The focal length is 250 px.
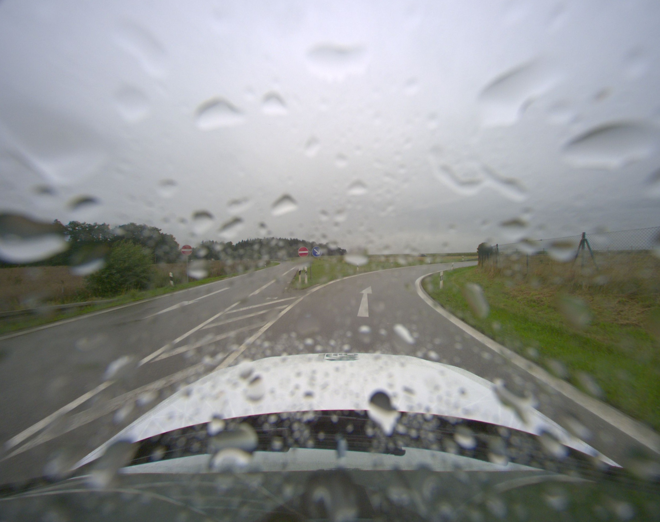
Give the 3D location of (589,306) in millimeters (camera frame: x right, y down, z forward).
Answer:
(6727, 1231, 6519)

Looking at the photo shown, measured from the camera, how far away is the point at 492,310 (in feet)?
25.1

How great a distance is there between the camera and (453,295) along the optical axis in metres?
9.72

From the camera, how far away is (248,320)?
6.04m

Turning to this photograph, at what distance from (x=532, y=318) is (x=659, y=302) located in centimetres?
242

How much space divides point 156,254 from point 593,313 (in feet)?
70.1

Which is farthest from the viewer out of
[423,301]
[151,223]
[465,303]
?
[151,223]

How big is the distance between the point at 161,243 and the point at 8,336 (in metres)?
12.7

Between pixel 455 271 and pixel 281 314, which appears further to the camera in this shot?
pixel 455 271

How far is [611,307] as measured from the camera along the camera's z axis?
6.22 metres

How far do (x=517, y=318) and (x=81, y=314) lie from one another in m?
12.8

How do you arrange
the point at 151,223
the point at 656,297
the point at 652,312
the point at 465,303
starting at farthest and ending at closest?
the point at 151,223
the point at 465,303
the point at 656,297
the point at 652,312

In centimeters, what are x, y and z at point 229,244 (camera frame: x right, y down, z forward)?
(-798, -116, 1874)

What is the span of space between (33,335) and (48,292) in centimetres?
915

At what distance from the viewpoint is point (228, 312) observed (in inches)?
278

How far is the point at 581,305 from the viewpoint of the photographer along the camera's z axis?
268 inches

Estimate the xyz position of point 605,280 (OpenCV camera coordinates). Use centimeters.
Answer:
(775, 58, 706)

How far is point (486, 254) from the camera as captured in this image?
18.3 metres

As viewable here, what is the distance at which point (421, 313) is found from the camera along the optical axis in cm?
699

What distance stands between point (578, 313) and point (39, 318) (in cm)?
1425

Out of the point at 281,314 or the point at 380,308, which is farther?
the point at 380,308

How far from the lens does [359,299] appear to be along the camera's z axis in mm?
9418

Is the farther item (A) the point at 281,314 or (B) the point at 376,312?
(B) the point at 376,312
